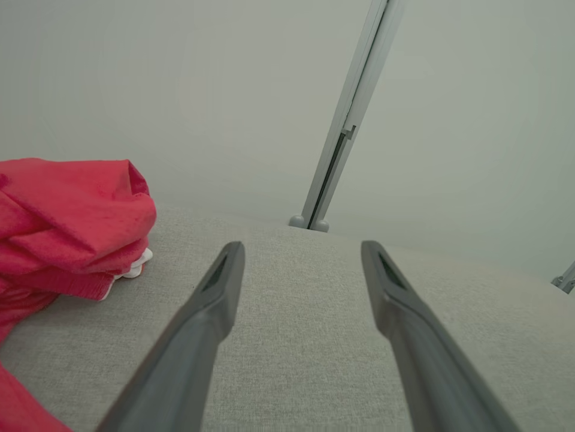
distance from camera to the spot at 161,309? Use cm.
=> 24.1 cm
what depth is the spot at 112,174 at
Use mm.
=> 225 mm
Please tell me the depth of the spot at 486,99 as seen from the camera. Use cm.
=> 68.6 cm
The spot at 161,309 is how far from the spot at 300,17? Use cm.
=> 59.2 cm
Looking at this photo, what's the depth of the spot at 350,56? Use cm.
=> 62.7 cm
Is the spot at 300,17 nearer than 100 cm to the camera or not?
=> Yes
